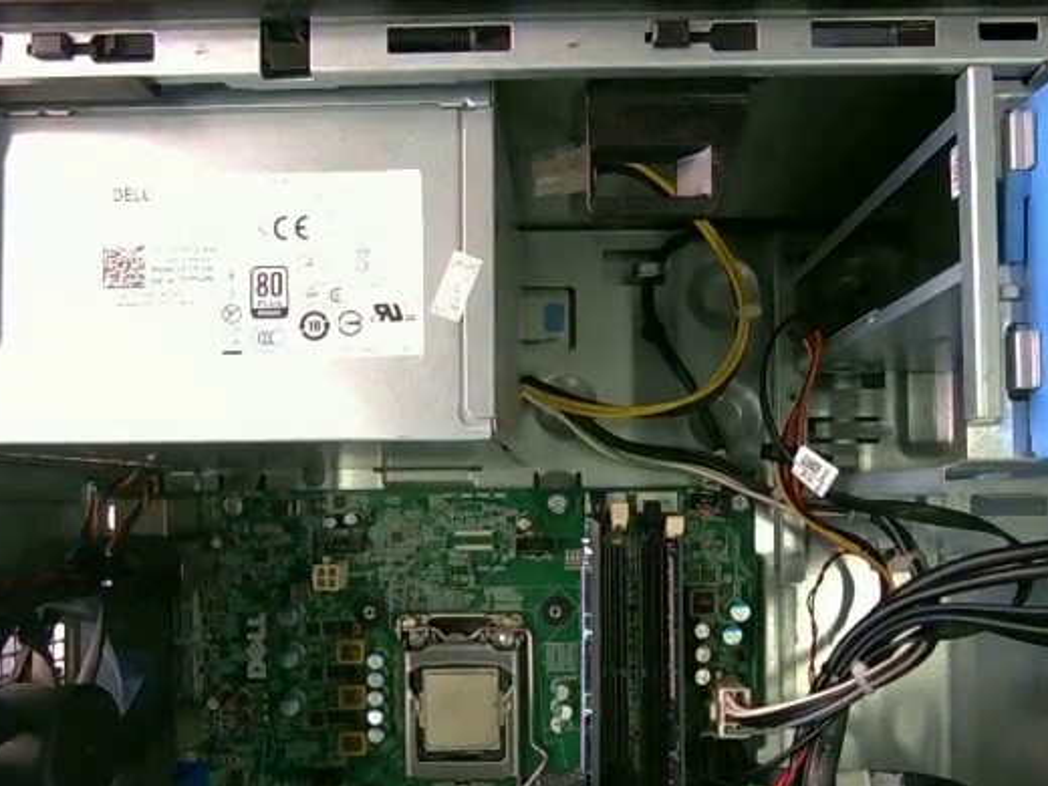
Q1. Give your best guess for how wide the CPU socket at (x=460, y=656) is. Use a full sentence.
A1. The true width of the CPU socket at (x=460, y=656) is 4.4 centimetres.

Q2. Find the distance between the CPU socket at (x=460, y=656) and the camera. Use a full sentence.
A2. From the viewpoint of this photo, the CPU socket at (x=460, y=656) is 31.6 centimetres away.

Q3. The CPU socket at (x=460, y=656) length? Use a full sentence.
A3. At its longest, the CPU socket at (x=460, y=656) measures roughly 6.5 centimetres.

